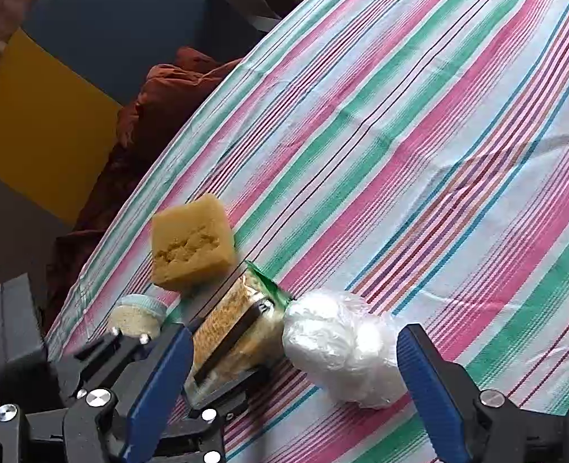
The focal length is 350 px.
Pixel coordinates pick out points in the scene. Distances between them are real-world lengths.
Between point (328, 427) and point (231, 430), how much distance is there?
0.242 ft

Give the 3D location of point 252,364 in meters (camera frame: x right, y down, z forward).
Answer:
(-0.019, 0.079, 0.194)

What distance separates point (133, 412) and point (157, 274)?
198 mm

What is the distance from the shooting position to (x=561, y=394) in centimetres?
10.1

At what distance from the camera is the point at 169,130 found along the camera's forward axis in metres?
0.42

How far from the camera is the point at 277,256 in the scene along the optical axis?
0.768 ft

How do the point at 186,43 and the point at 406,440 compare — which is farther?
the point at 186,43

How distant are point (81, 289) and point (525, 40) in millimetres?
547

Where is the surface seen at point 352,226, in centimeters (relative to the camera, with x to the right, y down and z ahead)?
(4.1, -0.3, 20.8)

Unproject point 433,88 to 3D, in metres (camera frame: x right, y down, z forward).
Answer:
(0.101, -0.097, 0.205)

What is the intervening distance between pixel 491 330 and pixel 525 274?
3.2 centimetres

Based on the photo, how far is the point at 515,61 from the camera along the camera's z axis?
171 millimetres

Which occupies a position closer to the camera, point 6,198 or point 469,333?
point 469,333

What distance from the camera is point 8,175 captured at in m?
0.74

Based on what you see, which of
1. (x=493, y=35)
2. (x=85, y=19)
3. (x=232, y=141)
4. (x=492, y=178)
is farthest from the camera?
(x=85, y=19)

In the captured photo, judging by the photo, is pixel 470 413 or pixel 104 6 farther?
pixel 104 6

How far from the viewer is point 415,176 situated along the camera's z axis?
0.19 meters

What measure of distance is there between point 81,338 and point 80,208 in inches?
25.17

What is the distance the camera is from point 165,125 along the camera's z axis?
0.42m

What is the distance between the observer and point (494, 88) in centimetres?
17.6

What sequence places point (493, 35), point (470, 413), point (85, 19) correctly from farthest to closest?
point (85, 19)
point (493, 35)
point (470, 413)

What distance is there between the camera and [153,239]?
26.9 centimetres

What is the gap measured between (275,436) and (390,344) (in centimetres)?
9.7
